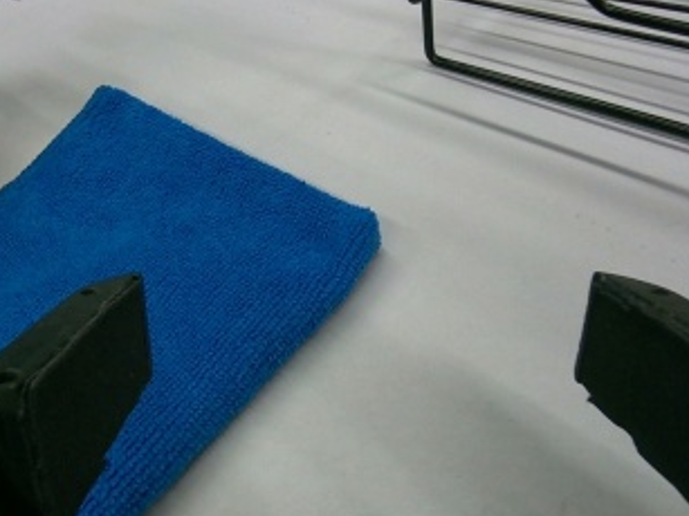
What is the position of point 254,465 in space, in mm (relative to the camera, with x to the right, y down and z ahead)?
(-25, 58, 134)

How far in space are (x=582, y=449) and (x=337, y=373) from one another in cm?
6.7

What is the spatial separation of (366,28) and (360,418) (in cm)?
20.6

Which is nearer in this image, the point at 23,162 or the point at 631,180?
the point at 631,180

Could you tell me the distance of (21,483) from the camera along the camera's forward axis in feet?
0.189

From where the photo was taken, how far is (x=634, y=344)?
0.082 m

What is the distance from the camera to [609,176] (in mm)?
175

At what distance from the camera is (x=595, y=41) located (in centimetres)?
22.0

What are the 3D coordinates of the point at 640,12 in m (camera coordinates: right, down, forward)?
(0.129, -0.107, 0.219)

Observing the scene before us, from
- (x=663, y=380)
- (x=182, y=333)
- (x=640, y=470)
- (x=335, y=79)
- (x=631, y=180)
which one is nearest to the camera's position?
(x=663, y=380)

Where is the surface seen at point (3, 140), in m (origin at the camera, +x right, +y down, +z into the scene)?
(-0.186, -0.064, 0.253)

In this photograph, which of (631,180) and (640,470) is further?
(631,180)

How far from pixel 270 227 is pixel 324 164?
0.146 ft

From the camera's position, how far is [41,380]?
0.059 meters

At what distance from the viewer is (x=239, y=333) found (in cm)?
15.0

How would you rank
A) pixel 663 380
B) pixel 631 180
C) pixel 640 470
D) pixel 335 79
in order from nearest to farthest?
pixel 663 380
pixel 640 470
pixel 631 180
pixel 335 79

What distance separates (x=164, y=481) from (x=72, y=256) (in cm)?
10.1

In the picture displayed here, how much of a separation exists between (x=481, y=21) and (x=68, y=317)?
9.44 inches

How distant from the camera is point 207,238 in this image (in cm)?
17.5

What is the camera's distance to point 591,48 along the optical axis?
0.218 m

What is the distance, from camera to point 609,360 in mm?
87

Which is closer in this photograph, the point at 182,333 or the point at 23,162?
the point at 182,333

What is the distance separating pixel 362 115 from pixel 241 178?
0.066 meters
